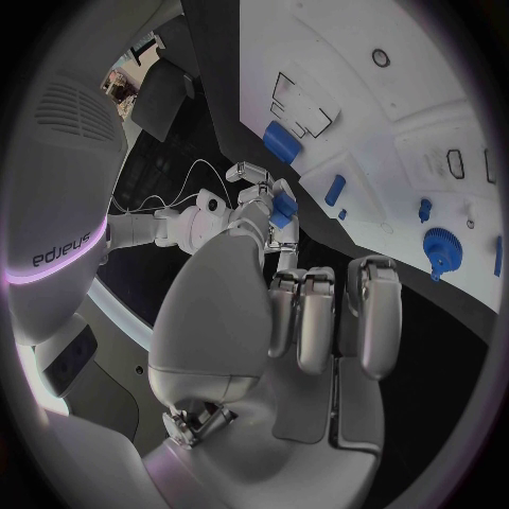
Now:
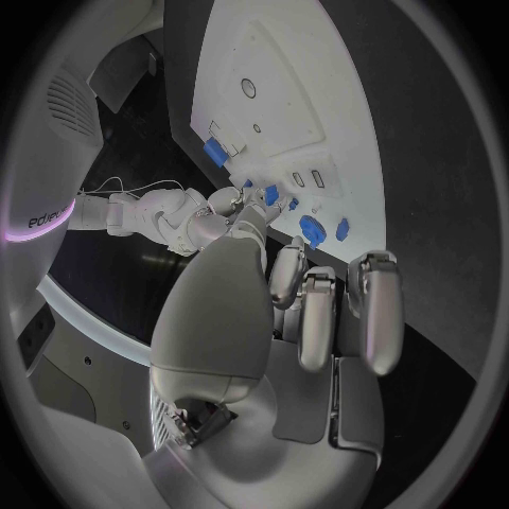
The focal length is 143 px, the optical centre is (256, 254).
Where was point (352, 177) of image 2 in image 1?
out of view
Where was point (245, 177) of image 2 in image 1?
[331, 174]
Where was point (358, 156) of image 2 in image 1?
out of view
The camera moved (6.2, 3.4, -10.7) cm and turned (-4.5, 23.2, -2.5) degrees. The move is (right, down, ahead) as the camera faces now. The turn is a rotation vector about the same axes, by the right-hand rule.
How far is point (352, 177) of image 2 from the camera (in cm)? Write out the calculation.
In image 1: out of view, so can't triangulate
Depth by eye ≈ 12.5 cm
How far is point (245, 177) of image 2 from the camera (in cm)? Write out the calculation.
In image 1: (331, 174)
Lens distortion: too large to triangulate
Depth by eye ≈ 31.3 cm
